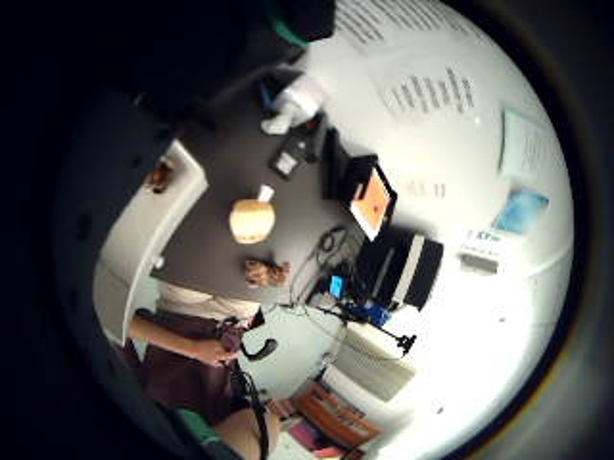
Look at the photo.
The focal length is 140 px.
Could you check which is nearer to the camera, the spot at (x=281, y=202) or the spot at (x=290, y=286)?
the spot at (x=281, y=202)
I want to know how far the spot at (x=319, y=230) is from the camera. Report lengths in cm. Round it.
61 centimetres
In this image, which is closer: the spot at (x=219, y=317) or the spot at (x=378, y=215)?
the spot at (x=219, y=317)
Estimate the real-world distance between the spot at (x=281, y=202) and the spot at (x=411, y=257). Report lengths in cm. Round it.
95 centimetres
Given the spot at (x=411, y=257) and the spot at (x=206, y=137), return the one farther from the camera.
the spot at (x=411, y=257)
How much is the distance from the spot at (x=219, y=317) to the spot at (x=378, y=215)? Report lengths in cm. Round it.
90 centimetres
